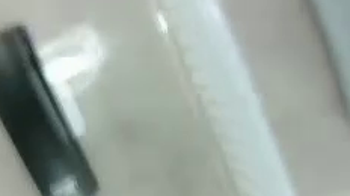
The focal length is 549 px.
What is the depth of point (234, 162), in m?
0.340
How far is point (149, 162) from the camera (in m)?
0.355
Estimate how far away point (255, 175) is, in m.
0.315
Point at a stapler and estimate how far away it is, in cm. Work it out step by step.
Location: (33, 121)
Edges: (7, 134), (60, 108)
Size in the image = √((60 - 7)² + (134 - 108)²) = 59 px
Physical size ≈ 3.4 cm
Distance = focal length × physical size / size in the image = 549 × 3.4 / 59 = 31.6 cm
